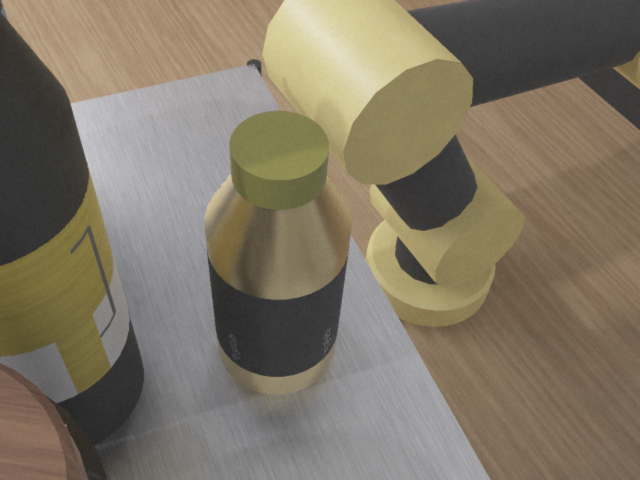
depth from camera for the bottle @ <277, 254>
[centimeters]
22.6 centimetres
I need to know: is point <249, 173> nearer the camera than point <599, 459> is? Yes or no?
Yes
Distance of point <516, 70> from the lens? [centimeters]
48.1 centimetres
